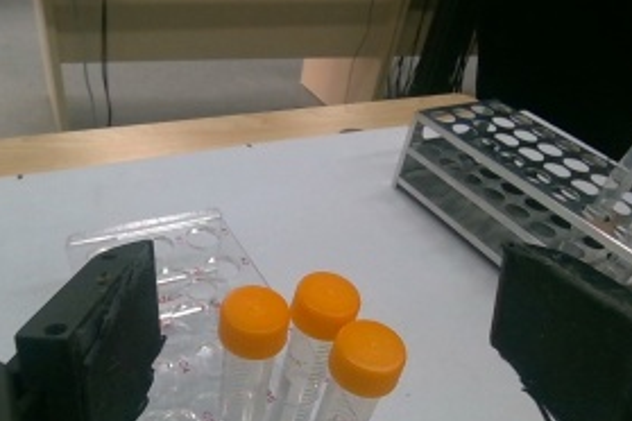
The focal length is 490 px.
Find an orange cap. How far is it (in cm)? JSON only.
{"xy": [368, 354], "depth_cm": 13.7}
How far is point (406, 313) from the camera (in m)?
0.325
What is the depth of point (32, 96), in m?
1.951
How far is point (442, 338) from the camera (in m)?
0.313
